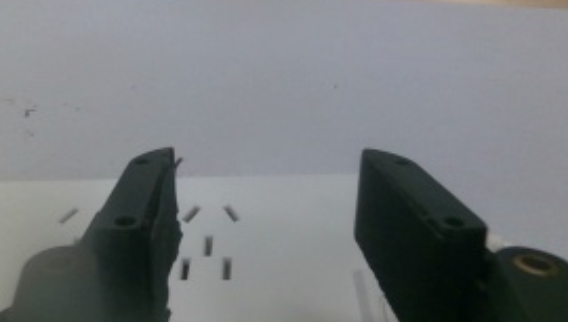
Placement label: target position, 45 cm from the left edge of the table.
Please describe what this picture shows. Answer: The picture shows two dark gripper fingers above a pale surface with several small dark marks on it, against a plain greyish-lavender background.
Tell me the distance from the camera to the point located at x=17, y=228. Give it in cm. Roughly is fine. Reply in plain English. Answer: The z-distance from the camera to the point located at x=17, y=228 is 15 centimetres.
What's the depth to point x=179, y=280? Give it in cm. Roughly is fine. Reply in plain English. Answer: Measured from the camera, point x=179, y=280 is 13 centimetres away.
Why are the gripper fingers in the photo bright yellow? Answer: The gripper fingers are not bright yellow; they are dark, nearly black.
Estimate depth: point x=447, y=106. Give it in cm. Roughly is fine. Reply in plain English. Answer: The depth of point x=447, y=106 is 25 centimetres.
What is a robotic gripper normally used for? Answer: Grasping and holding objects.
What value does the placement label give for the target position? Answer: The label gives a value of 45 cm.
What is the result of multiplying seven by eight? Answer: Seven multiplied by eight is fifty-six.
